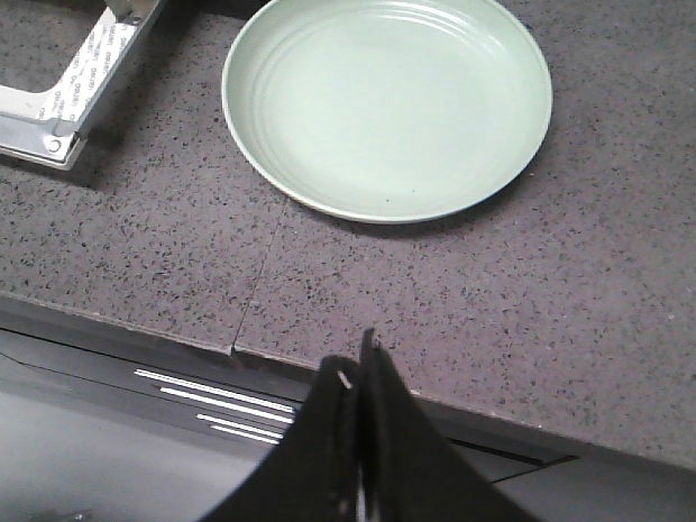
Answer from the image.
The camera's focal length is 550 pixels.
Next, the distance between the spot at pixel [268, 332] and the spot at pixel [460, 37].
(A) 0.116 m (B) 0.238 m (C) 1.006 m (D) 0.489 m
(B)
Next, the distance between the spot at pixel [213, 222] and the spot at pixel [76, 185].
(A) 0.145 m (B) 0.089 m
(B)
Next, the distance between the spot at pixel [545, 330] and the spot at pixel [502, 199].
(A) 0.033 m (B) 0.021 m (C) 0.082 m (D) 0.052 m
(C)
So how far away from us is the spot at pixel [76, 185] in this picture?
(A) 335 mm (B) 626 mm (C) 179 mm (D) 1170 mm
(A)
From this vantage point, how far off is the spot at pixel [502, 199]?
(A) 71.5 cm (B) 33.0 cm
(B)
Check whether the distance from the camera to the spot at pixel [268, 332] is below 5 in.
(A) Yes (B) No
(B)
